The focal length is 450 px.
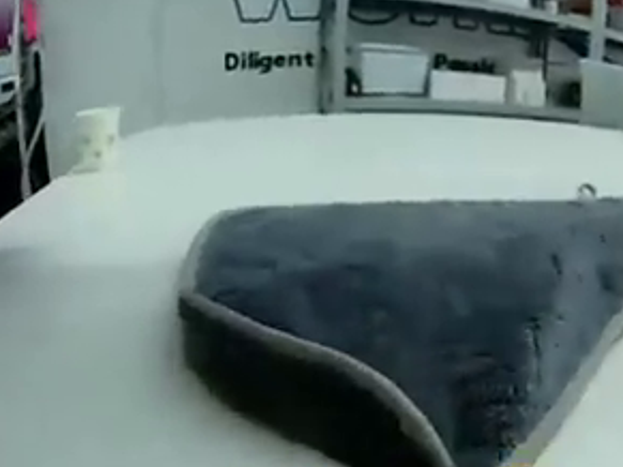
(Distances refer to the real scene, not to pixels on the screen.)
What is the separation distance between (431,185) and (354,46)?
2.149 meters

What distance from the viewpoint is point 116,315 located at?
23.1cm

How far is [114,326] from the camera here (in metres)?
0.220

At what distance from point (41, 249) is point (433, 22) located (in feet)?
9.238

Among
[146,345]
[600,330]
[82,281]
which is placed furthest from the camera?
[82,281]

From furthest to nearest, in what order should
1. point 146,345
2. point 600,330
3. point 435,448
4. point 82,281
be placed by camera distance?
point 82,281
point 146,345
point 600,330
point 435,448

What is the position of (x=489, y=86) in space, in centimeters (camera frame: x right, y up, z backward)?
(99.7, 88.2, -241.7)

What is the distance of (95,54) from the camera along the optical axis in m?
2.249

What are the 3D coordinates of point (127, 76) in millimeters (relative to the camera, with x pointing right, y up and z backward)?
(-1087, 903, -2360)

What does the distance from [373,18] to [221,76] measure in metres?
0.969

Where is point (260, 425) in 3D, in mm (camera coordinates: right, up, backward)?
(-21, -68, -153)

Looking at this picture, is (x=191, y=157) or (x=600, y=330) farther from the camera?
(x=191, y=157)

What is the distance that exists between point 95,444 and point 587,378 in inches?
7.77

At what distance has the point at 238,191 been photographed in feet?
1.452

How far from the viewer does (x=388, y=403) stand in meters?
0.117

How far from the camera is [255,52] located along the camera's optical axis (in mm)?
2554

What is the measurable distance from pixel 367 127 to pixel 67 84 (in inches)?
85.26

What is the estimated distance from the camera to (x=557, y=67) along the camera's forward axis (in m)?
2.675

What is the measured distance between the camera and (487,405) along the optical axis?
0.140 m

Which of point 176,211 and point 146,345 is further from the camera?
point 176,211

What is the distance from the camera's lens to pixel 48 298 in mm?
253

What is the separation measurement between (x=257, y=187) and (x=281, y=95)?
2352mm
